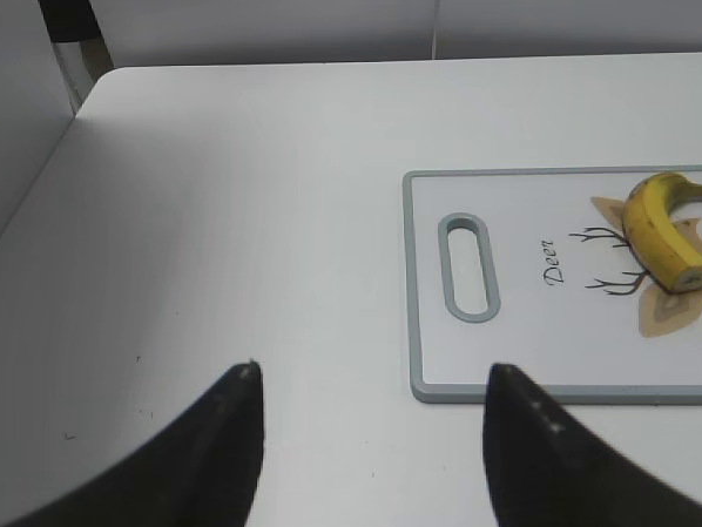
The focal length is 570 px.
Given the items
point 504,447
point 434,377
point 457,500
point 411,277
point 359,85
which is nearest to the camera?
point 504,447

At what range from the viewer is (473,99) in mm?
612

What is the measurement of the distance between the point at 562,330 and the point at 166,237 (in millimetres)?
330

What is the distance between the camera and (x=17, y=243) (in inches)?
20.03

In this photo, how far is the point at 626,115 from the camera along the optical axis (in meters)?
0.574

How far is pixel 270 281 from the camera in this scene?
1.509 feet

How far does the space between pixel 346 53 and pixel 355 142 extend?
19.4 centimetres

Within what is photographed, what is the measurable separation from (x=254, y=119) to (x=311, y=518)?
415 millimetres

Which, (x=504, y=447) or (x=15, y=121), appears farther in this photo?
(x=15, y=121)

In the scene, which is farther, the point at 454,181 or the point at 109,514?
the point at 454,181

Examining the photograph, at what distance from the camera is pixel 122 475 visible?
7.8cm

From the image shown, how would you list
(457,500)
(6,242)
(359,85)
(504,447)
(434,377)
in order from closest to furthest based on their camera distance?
(504,447) < (457,500) < (434,377) < (6,242) < (359,85)

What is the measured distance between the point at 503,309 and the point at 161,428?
24.9 cm

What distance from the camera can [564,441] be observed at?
0.283 feet

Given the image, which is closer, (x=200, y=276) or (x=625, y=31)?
(x=200, y=276)

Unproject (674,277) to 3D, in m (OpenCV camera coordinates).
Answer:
(0.228, 0.010, 0.407)

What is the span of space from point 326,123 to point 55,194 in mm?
269

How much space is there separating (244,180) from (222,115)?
0.382 feet

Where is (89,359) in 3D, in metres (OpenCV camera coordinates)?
(-0.187, 0.069, 0.422)

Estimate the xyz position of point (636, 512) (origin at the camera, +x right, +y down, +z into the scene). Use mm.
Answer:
(34, 29, 69)

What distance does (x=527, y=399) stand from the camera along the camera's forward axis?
0.100 m

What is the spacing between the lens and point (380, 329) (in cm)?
42.2

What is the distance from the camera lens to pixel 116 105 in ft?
2.126
